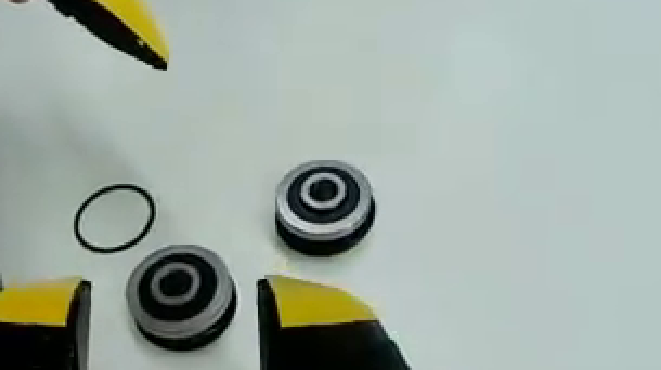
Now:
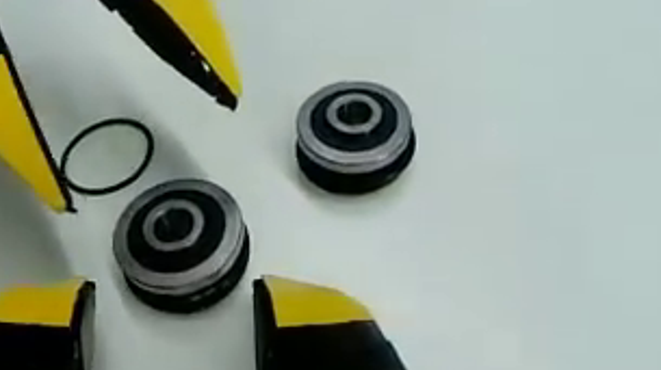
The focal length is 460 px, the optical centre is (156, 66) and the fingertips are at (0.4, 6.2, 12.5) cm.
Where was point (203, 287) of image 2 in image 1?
[201, 331]
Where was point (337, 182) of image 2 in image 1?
[309, 247]
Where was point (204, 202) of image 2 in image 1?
[200, 264]
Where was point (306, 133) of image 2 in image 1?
[283, 206]
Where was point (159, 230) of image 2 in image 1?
[164, 287]
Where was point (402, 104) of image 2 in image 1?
[364, 180]
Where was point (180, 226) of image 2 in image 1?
[181, 284]
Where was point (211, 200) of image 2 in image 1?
[204, 262]
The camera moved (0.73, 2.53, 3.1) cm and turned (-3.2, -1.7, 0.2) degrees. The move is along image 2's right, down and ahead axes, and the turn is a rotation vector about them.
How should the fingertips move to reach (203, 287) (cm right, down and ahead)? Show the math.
Match in image 1: (201, 331)
Lens distortion: too large to triangulate
Depth by eye: about 12.0 cm
Right of the camera: about 1.3 cm
Down from the camera: about 6.3 cm
From the fingertips = (right, down, depth) - fingertips = (1.3, 6.3, 12.0) - (0.4, 6.2, 12.5) = (0.9, 0.1, -0.5) cm
Between the fingers? yes
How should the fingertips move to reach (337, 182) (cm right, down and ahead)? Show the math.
Match in image 1: (309, 247)
Lens distortion: too large to triangulate
Depth by eye: about 14.2 cm
Right of the camera: about 6.0 cm
Down from the camera: about 3.9 cm
From the fingertips = (right, down, depth) - fingertips = (6.0, 3.9, 14.2) - (0.4, 6.2, 12.5) = (5.6, -2.3, 1.7) cm
Between the fingers? no
